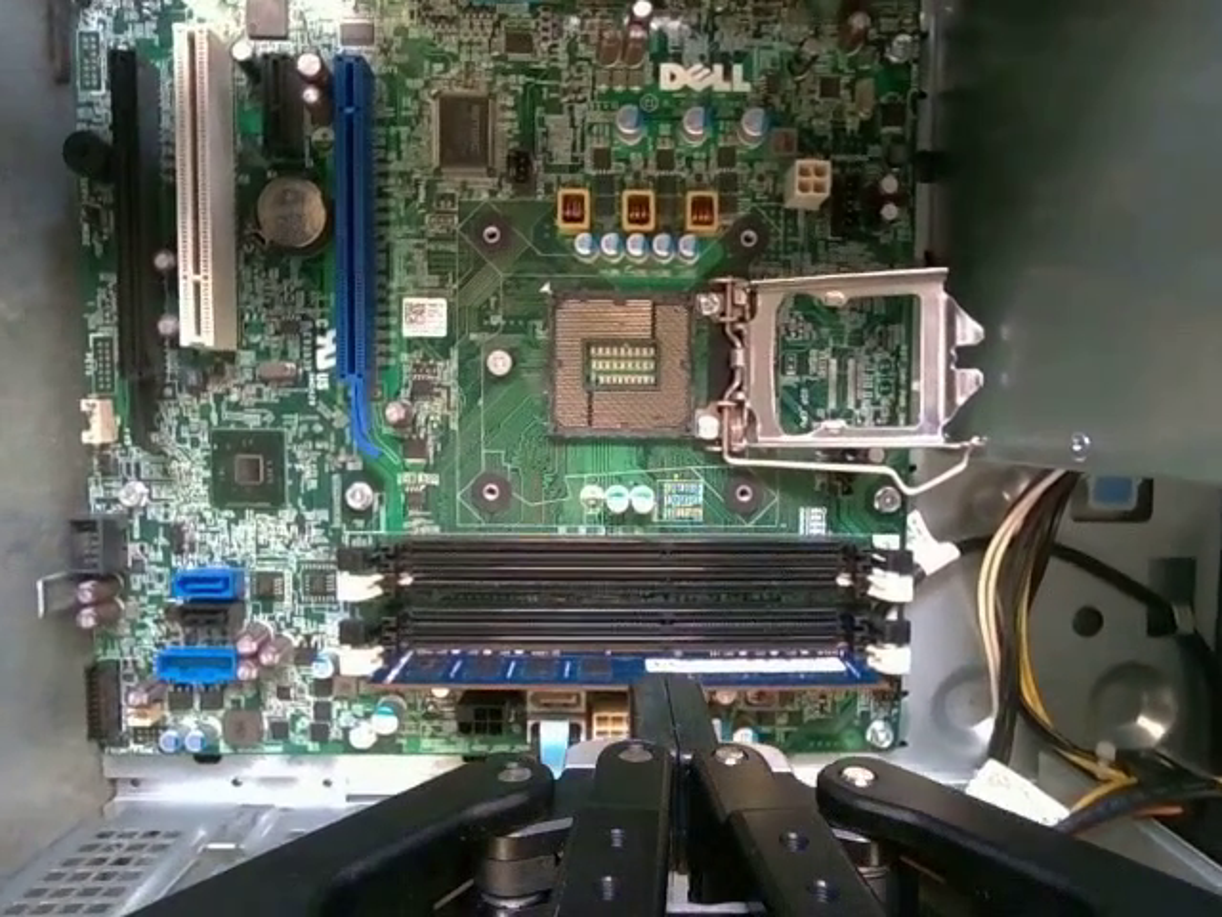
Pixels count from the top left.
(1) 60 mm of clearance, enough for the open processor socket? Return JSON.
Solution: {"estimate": true}
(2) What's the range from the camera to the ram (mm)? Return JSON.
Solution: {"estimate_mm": 207}
